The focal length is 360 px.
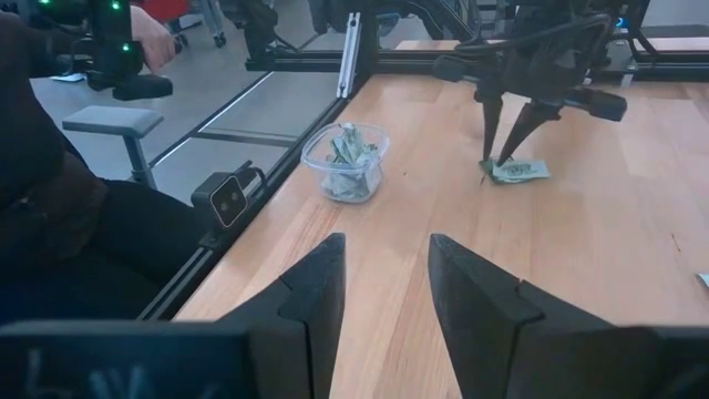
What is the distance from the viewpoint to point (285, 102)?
2.58 metres

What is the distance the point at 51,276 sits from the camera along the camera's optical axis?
62.8cm

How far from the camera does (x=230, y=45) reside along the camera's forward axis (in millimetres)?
3891

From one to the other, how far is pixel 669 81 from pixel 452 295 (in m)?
0.65

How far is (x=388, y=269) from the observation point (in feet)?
1.06

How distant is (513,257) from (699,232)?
16.2cm

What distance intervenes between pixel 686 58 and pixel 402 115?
43.5 cm

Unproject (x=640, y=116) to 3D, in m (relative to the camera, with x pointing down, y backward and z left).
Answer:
(-0.105, -0.461, -0.375)

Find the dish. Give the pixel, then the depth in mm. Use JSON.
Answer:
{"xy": [346, 163], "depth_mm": 381}

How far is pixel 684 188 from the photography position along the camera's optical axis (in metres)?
0.35

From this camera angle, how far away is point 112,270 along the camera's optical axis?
676 millimetres

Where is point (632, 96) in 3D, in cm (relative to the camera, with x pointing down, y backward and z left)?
(-14.3, -50.1, -39.5)

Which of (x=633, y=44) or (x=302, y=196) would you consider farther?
(x=633, y=44)

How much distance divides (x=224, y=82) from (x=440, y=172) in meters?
3.06

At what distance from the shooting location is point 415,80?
2.115 feet

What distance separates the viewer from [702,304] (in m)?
0.26

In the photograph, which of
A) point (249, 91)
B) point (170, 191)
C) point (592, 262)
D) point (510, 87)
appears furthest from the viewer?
point (249, 91)

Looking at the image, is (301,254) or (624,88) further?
(624,88)

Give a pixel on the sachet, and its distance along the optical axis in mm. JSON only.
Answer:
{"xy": [517, 172], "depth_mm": 400}
